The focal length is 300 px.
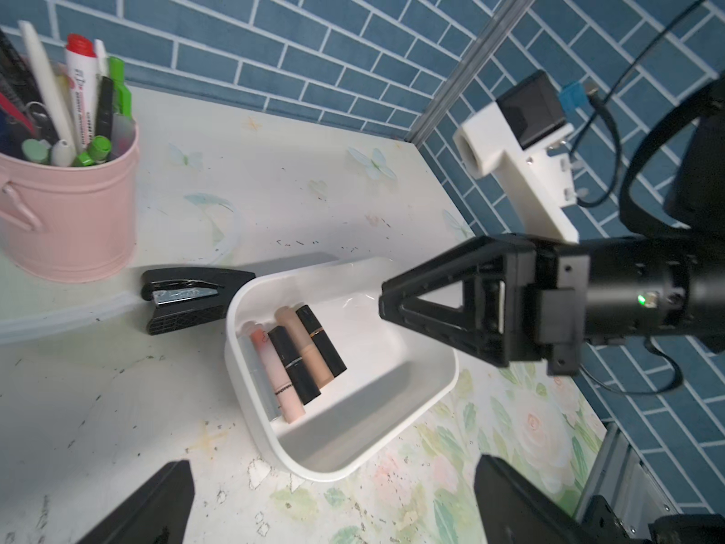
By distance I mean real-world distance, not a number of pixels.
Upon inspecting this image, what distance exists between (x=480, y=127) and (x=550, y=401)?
539 millimetres

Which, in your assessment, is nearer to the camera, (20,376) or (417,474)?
(20,376)

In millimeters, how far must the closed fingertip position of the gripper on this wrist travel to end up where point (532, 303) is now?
126

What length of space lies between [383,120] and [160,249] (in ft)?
1.943

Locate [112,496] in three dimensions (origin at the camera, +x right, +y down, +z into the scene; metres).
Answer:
(-0.168, 0.141, 0.179)

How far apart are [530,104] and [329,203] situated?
34.6 centimetres

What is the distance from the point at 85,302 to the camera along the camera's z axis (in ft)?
0.740

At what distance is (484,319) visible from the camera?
0.179 meters

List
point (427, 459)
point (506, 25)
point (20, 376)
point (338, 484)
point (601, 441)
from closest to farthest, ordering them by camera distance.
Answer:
point (20, 376) → point (338, 484) → point (427, 459) → point (601, 441) → point (506, 25)

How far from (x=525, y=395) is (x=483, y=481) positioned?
50.6cm

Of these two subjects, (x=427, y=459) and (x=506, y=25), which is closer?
(x=427, y=459)

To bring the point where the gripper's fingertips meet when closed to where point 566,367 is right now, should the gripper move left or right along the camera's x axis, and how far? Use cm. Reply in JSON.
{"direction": "right", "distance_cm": 11.1}

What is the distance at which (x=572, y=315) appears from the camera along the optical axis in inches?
6.26

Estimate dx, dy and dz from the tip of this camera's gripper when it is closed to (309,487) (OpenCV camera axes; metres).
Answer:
(-0.038, 0.120, 0.162)

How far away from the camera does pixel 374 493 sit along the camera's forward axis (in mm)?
283

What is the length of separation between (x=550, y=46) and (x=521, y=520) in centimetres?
78.6

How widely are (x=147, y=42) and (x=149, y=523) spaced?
0.509 meters

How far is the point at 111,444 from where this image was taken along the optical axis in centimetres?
19.2

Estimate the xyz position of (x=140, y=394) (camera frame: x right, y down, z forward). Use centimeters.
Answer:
(-17.4, 8.9, 21.7)

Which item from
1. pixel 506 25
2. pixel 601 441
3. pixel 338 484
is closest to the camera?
pixel 338 484

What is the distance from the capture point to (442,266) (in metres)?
0.193

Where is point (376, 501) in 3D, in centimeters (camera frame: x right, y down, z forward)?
(1.3, 20.5, 28.1)

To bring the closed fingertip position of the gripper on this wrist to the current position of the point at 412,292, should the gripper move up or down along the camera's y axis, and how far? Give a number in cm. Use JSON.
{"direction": "up", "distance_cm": 4.3}

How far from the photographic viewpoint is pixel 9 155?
155 mm

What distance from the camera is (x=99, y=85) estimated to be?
0.187 meters

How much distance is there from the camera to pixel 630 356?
60.9 cm

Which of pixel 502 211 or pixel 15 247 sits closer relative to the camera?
pixel 15 247
